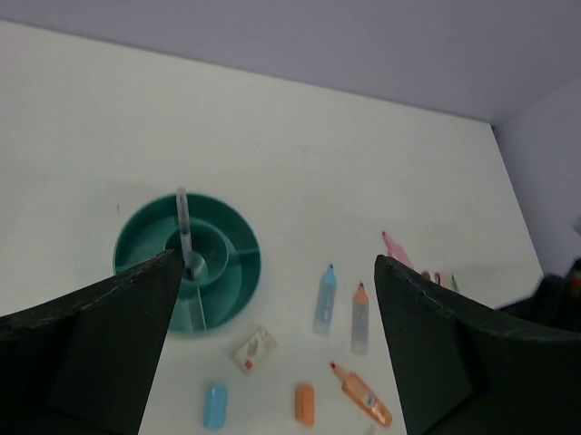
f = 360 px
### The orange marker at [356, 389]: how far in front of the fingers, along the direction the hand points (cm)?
4.5 cm

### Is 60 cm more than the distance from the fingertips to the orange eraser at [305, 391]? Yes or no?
Yes

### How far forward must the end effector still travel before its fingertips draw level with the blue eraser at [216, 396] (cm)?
1.8 cm

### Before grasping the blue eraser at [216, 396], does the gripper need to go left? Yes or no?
Yes

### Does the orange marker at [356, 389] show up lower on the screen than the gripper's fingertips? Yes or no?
Yes

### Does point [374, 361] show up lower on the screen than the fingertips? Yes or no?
Yes

